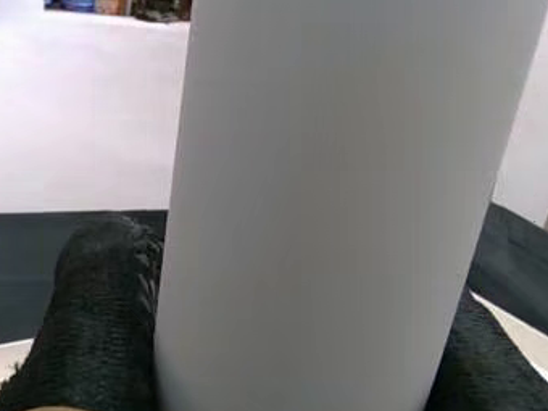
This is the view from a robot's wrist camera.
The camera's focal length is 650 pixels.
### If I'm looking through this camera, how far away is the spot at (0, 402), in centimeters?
The camera is 5.7 centimeters from the spot at (0, 402).

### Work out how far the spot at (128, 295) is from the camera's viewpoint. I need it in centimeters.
I'd say 7.1 centimeters.

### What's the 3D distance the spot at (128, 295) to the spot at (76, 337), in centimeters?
Somewhere around 0.9 centimeters.

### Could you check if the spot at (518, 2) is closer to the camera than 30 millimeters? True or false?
false

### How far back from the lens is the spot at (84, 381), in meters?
Looks like 0.059 meters.

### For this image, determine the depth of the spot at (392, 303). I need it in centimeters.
6.0 centimeters, roughly.

